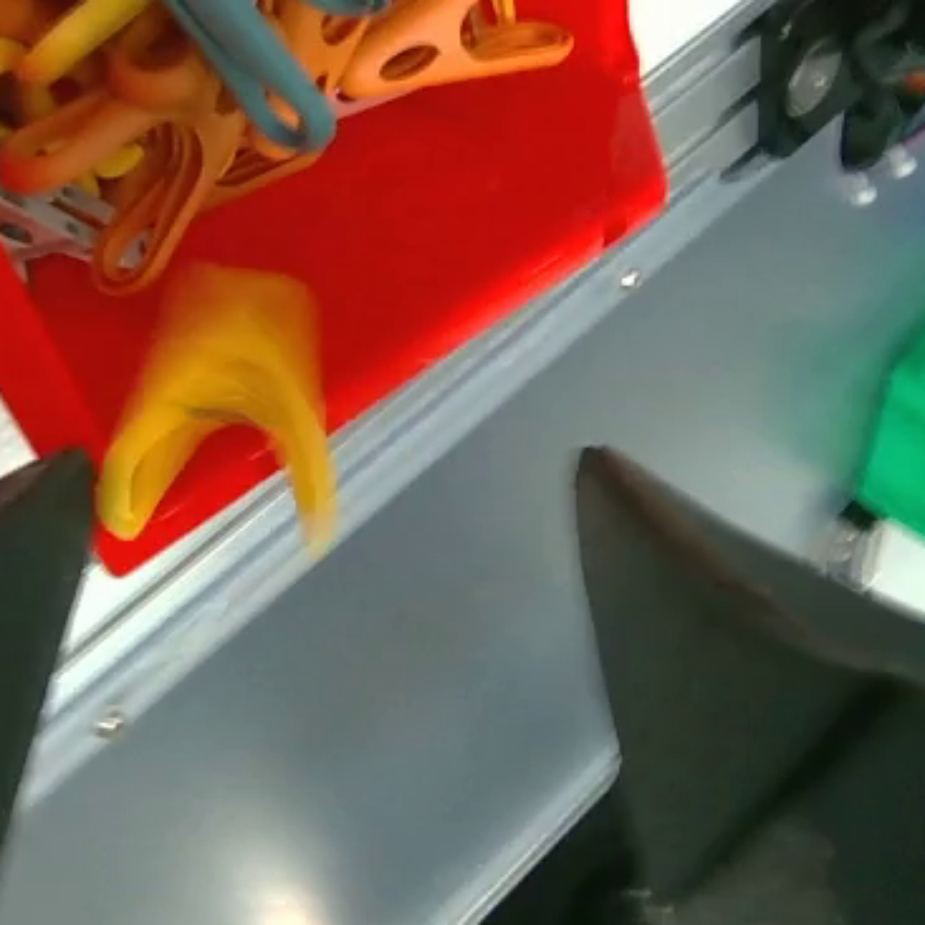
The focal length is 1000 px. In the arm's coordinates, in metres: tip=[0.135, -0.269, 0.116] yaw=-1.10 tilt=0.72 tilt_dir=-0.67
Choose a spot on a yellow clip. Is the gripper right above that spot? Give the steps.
Yellow clip: at (233, 350)
Going straight down, the gripper lands at: (268, 410)
Gap right in the picture ≈ 0.000 m
Gap up in the picture ≈ 0.008 m
Picture right, in the arm's axes = (cos(yaw), sin(yaw)) = (cos(-1.10), sin(-1.10)) = (0.454, -0.891)
Picture up, in the arm's axes = (-sin(yaw), cos(yaw)) = (0.891, 0.454)
Move = gap right × picture right + gap up × picture up = 0.000 × (0.454, -0.891) + 0.008 × (0.891, 0.454) = (0.007, 0.004) m
Goal = tip + move = (0.135, -0.269) + (0.007, 0.004) = (0.142, -0.265) m
Length of the move = √(0.007² + 0.004²) = 0.008 m
Lined up (within 0.02 m)? 0.008 < 0.02, so yes
